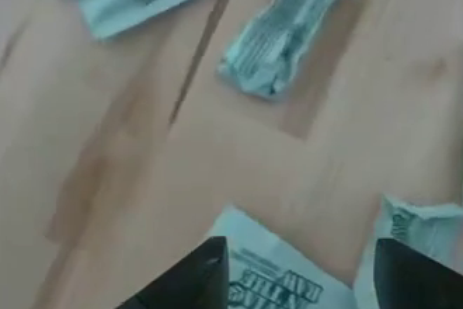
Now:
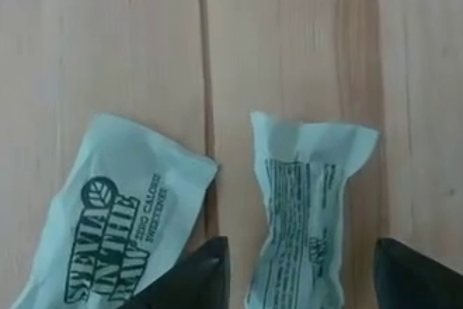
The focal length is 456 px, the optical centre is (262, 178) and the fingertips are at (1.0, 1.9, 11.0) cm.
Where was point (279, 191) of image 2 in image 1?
out of view
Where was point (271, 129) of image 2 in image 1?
out of view
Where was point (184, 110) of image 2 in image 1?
out of view
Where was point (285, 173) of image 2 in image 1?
out of view
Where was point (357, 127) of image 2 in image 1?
out of view
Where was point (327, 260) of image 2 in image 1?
[296, 45]
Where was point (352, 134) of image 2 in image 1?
out of view
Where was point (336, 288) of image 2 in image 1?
[291, 67]
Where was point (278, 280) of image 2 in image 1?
[259, 39]
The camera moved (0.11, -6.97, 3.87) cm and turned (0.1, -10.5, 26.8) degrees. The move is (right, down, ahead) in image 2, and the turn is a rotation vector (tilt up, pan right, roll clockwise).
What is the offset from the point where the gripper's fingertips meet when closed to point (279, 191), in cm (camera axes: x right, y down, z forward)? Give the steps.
Match in image 1: out of view, so can't triangulate
Depth ≈ 10.7 cm
Right of the camera = (x - centre x) · depth / focal length = (279 - 262) · 10.7 / 456 = 0.4 cm
Down from the camera = (y - centre y) · depth / focal length = (191 - 178) · 10.7 / 456 = 0.3 cm
Offset = (right, down, depth) - fingertips = (0.4, 0.3, 10.7) - (1.0, 1.9, 11.0) = (-0.6, -1.6, -0.3) cm
Between the fingers? maybe
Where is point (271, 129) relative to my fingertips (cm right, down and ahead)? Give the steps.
Match in image 1: out of view, so can't triangulate
Depth ≈ 10.7 cm
Right of the camera = (x - centre x) · depth / focal length = (271 - 262) · 10.7 / 456 = 0.2 cm
Down from the camera = (y - centre y) · depth / focal length = (129 - 178) · 10.7 / 456 = -1.1 cm
Offset = (right, down, depth) - fingertips = (0.2, -1.1, 10.7) - (1.0, 1.9, 11.0) = (-0.8, -3.0, -0.3) cm
Between the fingers? no
